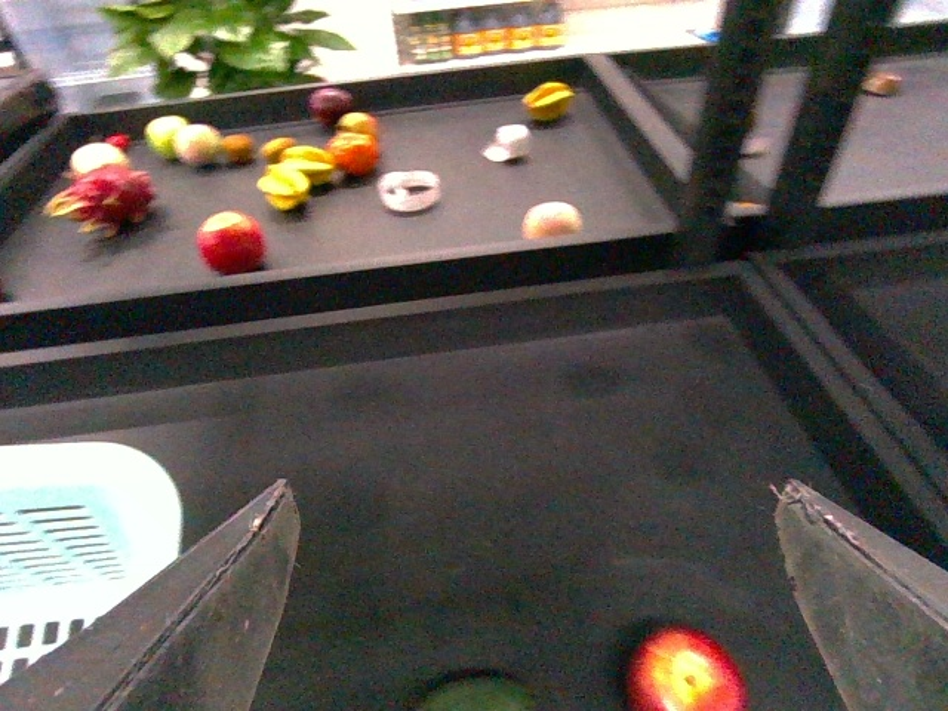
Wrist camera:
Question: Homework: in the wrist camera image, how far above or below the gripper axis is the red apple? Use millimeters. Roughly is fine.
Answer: Down: 314 mm

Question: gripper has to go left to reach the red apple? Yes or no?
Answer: No

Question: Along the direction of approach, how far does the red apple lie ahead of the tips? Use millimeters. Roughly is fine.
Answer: 163 mm

